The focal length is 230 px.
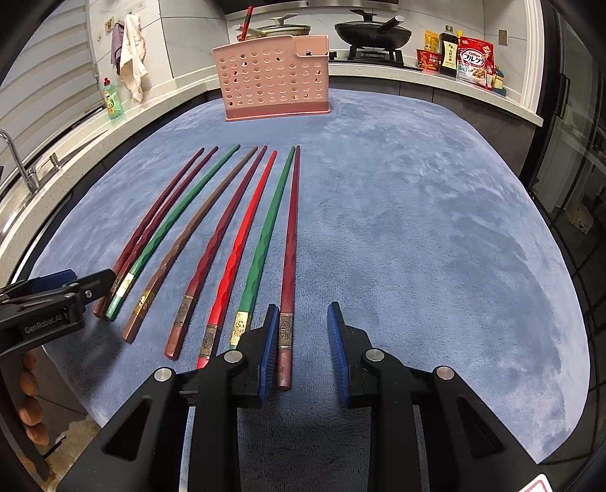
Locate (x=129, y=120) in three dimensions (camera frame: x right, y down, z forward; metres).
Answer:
(-0.424, -0.326, 0.379)

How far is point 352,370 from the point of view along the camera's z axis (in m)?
0.069

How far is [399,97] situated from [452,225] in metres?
0.467

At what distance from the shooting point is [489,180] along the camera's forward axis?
0.202 metres

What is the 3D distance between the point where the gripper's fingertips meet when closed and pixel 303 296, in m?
0.013

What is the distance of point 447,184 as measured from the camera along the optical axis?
7.68 inches

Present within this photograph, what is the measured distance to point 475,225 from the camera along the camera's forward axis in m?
0.159

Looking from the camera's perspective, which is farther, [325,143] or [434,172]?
[325,143]

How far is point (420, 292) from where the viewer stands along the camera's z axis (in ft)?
0.416

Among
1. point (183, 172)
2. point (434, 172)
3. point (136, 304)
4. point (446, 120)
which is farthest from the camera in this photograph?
point (446, 120)

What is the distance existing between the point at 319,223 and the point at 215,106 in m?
0.507

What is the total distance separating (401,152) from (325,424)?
265mm

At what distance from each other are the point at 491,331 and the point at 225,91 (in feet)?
1.502

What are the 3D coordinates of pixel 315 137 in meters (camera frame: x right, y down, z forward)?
(0.013, -0.146, 0.268)

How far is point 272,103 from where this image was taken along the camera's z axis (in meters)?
0.325

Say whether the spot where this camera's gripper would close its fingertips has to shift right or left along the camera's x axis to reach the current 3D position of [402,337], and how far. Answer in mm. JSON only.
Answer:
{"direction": "right", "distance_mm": 51}

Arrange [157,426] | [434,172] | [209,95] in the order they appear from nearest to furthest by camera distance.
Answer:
[157,426]
[434,172]
[209,95]

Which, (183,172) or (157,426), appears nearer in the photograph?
(157,426)

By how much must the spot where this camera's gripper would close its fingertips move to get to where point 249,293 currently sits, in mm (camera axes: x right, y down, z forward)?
(-33, -14, 3)

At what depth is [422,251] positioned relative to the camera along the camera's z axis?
0.146m

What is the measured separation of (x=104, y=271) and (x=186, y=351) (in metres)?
0.097

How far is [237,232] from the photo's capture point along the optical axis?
0.548ft

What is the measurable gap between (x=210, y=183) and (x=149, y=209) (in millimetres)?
71

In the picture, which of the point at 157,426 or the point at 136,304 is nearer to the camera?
the point at 157,426

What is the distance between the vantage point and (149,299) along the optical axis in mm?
131

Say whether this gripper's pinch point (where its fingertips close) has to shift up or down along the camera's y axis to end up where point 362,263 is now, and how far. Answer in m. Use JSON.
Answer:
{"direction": "up", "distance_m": 0.031}

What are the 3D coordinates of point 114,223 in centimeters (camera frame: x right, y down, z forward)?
(-20.8, -3.4, 19.4)
